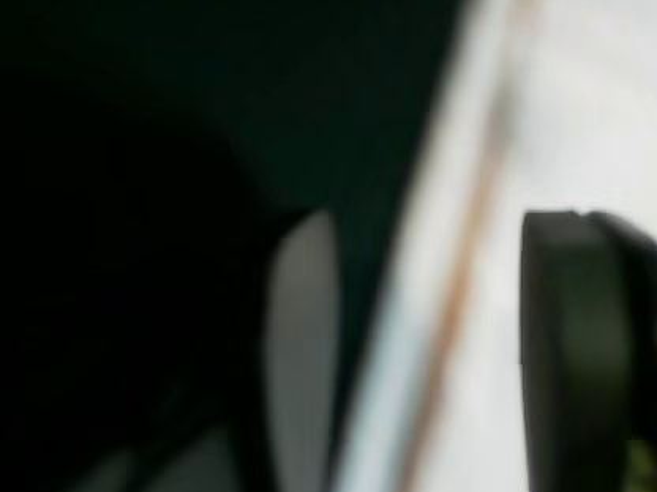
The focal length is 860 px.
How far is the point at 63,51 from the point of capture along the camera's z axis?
0.150m

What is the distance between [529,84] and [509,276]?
35 millimetres

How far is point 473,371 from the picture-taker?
0.481 feet

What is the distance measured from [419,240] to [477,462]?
4.0cm

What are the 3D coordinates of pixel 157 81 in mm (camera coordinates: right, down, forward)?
(-28, -27, 150)

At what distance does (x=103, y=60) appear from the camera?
15.0cm

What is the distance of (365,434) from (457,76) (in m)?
0.064

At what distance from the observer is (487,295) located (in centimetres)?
14.8

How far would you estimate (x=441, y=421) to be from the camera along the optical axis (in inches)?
5.74

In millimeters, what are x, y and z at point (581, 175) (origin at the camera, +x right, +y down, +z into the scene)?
(45, -12, 149)

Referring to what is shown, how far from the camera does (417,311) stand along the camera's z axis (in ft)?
0.485

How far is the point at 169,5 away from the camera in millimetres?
152

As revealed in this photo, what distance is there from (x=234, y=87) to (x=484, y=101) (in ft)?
0.140

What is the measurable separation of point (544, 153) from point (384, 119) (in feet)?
0.094

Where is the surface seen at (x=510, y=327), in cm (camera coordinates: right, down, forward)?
(3.2, 1.4, 14.7)

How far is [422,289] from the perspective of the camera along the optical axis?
0.487ft

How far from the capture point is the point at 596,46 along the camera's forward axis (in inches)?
6.06

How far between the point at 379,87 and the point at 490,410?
0.059 meters
